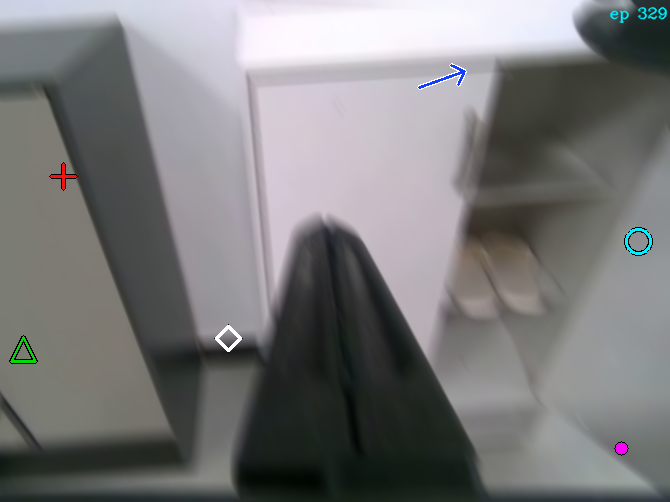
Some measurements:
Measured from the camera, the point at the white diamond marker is one hundred eighteen centimetres away.
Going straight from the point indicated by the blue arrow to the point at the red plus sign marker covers forty-seven centimetres.
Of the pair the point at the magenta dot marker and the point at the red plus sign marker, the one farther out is the point at the magenta dot marker.
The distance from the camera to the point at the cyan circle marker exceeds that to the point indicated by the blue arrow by eighteen centimetres.
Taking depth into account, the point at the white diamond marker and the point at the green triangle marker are fifty-four centimetres apart.
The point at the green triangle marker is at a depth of sixty-nine centimetres.
